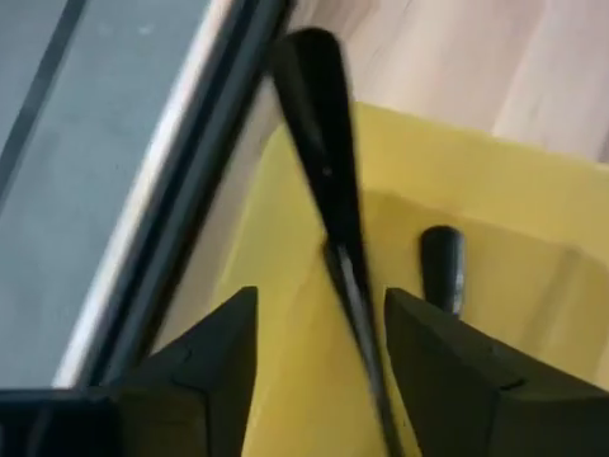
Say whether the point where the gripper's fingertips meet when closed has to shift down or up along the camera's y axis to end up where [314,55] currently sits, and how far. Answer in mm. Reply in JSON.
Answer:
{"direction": "up", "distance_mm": 61}

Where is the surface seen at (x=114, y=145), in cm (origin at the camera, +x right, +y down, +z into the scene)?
(-54.9, -24.0, 116.1)

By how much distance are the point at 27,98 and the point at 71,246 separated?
0.51 m

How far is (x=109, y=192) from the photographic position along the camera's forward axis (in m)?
1.15

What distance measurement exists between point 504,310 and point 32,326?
4.432 feet

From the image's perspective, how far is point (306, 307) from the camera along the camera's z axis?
0.17m

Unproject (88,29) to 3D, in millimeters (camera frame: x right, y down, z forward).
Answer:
(-664, -609, 1225)

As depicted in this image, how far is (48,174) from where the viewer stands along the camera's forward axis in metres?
1.20

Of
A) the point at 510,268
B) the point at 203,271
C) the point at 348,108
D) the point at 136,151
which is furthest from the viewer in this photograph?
the point at 136,151

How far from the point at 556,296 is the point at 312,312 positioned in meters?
0.09

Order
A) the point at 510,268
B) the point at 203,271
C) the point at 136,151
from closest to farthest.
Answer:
the point at 510,268
the point at 203,271
the point at 136,151

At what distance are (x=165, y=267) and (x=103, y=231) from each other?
1.10 metres

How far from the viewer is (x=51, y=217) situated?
1181 mm

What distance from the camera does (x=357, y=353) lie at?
0.532ft

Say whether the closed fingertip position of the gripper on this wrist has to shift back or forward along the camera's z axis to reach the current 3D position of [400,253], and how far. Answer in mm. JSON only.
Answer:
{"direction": "forward", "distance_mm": 53}

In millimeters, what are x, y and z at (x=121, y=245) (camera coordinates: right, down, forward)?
(-84, 8, 184)

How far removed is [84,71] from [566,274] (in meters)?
1.40

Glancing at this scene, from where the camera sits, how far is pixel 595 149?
0.15 m

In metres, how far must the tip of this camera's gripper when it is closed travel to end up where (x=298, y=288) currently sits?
0.06

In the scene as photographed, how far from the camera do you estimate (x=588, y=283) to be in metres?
0.15

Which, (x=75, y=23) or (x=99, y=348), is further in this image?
(x=75, y=23)

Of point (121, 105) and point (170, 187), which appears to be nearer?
point (170, 187)

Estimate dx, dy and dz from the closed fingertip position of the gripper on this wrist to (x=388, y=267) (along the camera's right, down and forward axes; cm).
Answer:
(2.8, -0.5, 5.3)

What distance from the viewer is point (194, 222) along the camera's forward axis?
6.97 inches

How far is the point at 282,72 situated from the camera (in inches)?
3.94

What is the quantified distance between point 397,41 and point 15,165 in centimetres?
142.0

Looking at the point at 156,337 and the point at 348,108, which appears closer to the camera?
the point at 348,108
